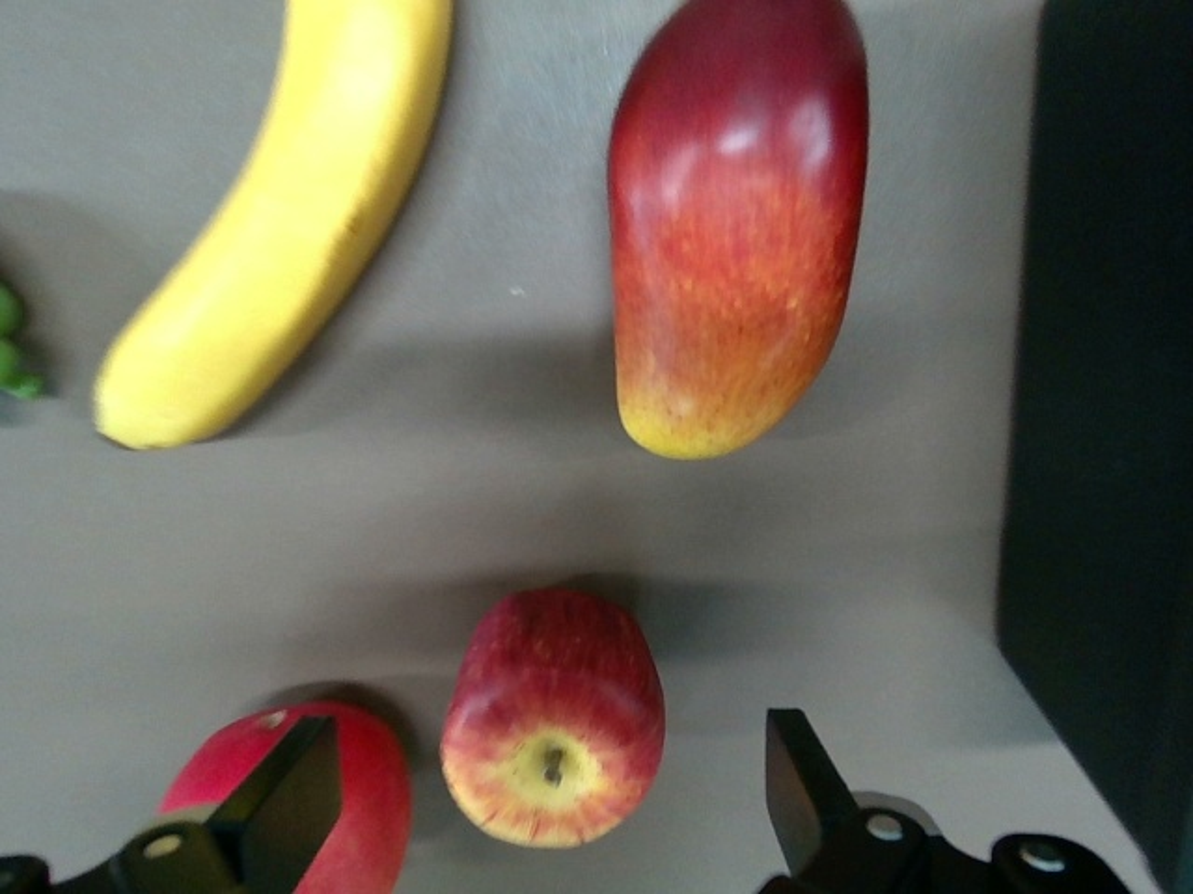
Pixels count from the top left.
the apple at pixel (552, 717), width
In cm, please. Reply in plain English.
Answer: To fit around the apple at pixel (552, 717), the fingers should spread 6.2 centimetres.
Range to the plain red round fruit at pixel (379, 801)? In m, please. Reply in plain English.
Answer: The range from the camera to the plain red round fruit at pixel (379, 801) is 0.230 metres.
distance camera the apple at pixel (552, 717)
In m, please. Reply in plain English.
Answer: Seen from the camera, the apple at pixel (552, 717) lies at a depth of 0.198 metres.
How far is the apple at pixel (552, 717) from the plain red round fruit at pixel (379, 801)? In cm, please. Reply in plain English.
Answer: Measured in 3D, the distance from the apple at pixel (552, 717) to the plain red round fruit at pixel (379, 801) is 7.7 centimetres.
